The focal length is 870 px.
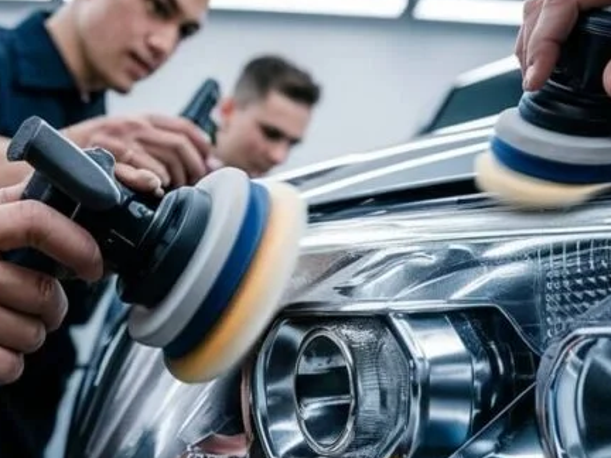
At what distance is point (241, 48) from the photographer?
499cm

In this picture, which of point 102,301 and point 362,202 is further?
point 102,301

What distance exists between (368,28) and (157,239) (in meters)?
4.88

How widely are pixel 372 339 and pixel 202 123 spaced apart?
0.72 metres

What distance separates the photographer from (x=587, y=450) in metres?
0.41

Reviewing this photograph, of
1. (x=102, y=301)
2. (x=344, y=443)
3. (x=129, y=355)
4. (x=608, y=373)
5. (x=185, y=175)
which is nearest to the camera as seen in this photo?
(x=608, y=373)

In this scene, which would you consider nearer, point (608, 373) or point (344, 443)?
point (608, 373)

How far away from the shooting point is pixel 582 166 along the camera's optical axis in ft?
1.58

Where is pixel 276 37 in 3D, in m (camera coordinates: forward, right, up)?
(5.08, -0.17, 1.11)

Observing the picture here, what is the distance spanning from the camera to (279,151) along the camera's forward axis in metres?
3.23

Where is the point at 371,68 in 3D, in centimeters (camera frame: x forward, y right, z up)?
(529, 39, 97)

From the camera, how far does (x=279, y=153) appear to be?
3.23m

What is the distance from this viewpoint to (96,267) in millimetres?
553

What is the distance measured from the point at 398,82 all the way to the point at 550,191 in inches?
195

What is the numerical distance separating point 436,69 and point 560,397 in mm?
5084

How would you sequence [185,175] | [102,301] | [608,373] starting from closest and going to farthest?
[608,373] → [185,175] → [102,301]

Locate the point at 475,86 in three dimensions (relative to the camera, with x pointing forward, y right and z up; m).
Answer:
(1.43, 0.27, 0.23)

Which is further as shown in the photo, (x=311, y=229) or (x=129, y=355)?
(x=129, y=355)

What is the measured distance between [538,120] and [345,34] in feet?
15.8

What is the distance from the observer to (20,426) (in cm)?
114

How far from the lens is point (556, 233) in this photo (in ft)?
1.47

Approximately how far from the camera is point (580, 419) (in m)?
0.41

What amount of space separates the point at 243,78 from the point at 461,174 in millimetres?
2810
